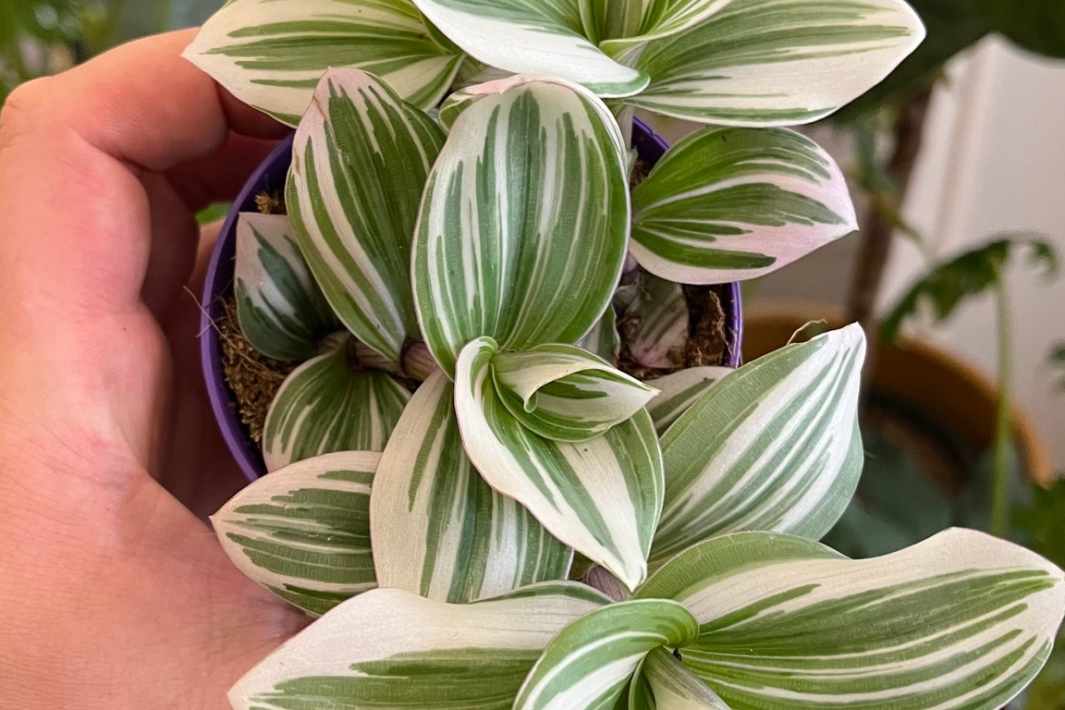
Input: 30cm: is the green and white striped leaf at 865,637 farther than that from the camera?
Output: No
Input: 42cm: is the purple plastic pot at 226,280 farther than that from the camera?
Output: No
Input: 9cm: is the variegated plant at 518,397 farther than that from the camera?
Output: Yes
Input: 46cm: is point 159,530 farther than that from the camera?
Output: No
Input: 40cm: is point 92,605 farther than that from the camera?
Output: No
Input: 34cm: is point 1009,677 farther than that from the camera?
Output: No
